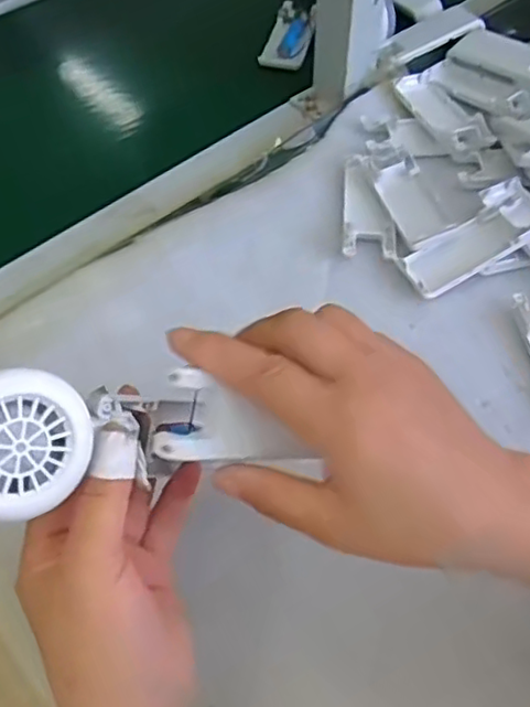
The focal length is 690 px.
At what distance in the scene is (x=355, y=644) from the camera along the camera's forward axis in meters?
0.36

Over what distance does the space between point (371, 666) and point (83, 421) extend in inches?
7.98

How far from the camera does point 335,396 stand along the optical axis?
26.2 centimetres

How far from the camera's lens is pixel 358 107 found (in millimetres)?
579

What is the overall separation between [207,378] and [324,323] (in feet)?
0.17

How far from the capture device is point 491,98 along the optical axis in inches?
22.86

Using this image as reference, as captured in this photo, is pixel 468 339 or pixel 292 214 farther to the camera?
pixel 292 214

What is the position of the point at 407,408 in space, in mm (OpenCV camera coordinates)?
(55, 21, 264)

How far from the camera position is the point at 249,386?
10.67 inches

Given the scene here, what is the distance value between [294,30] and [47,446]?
534 millimetres

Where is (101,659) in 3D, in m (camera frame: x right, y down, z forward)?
(-0.059, 0.110, 0.255)

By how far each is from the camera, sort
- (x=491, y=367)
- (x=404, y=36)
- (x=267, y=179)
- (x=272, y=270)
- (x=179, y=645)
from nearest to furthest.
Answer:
(x=179, y=645) → (x=491, y=367) → (x=272, y=270) → (x=267, y=179) → (x=404, y=36)

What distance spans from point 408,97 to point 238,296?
24.5cm

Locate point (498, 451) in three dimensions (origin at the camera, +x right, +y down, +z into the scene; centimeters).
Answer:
(9.5, 4.0, 27.9)

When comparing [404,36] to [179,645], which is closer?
[179,645]

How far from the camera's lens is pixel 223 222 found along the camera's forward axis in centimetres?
52.0

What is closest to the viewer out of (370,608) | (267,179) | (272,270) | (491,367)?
(370,608)

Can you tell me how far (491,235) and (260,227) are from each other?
0.17 m

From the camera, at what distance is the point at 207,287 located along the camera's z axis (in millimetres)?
495

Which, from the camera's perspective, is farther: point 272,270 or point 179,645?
point 272,270

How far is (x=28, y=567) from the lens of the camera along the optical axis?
11.43 inches

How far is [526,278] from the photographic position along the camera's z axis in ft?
1.58
